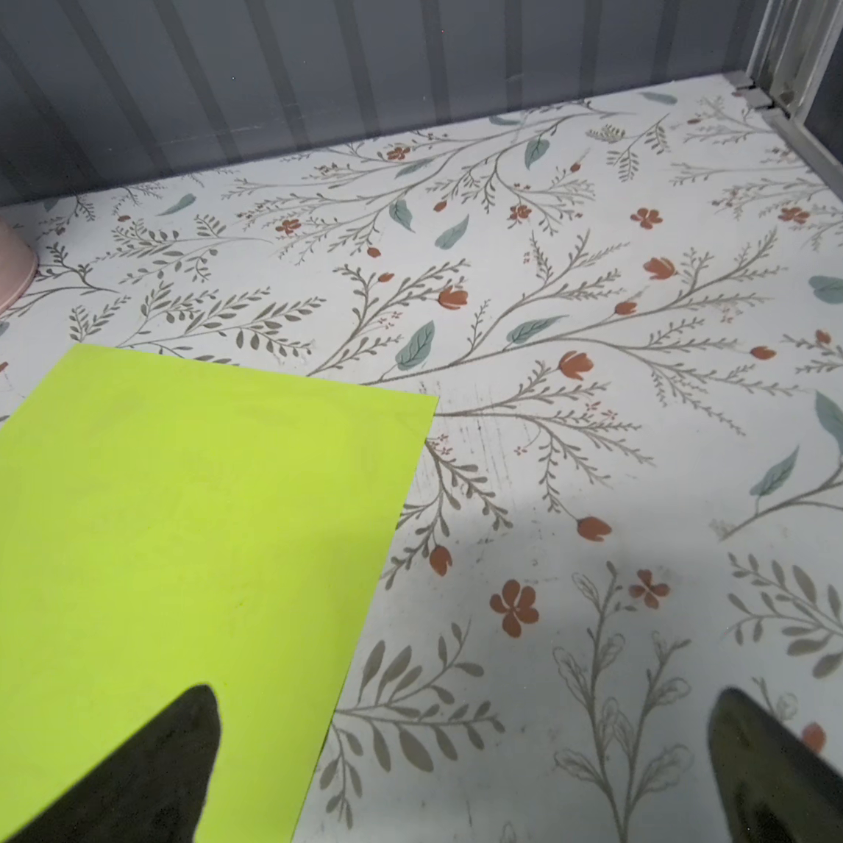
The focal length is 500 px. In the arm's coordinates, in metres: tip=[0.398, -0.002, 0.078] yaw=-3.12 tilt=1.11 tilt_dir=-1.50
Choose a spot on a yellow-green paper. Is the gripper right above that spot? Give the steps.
Yellow-green paper: pixel (153, 549)
Where the gripper would land: (489, 759)
Offset right in the picture: about -0.133 m
Offset up in the picture: about 0.065 m
Picture right, in the arm's axes = (cos(yaw), sin(yaw)) = (cos(-3.12), sin(-3.12)) = (-1.000, -0.022)
Picture up, in the arm's axes = (-sin(yaw), cos(yaw)) = (0.022, -1.000)
Move = offset right * picture right + offset up * picture up = -0.133 * (-1.000, -0.022) + 0.065 * (0.022, -1.000) = (0.134, -0.062) m
New position = tip + move = (0.398, -0.002) + (0.134, -0.062) = (0.532, -0.064) m
Distance to move = sqrt(0.134^2 + (-0.062)^2) = 0.148 m
Lined up (within 0.02 m)? 0.148 >= 0.02, so no
